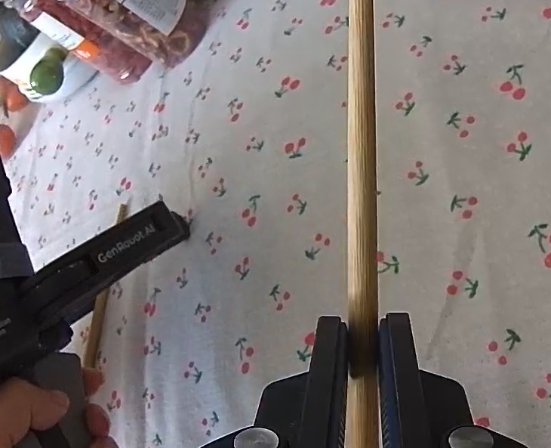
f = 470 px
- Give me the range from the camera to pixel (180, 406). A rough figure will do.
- 28cm, roughly.
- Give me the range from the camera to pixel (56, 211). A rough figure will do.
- 46cm, roughly.
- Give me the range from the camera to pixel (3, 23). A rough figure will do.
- 48cm, roughly.
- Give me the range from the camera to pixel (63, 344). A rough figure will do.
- 22cm, roughly.
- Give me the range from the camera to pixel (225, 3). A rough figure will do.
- 40cm, roughly.
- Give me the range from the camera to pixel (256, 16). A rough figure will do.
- 37cm, roughly.
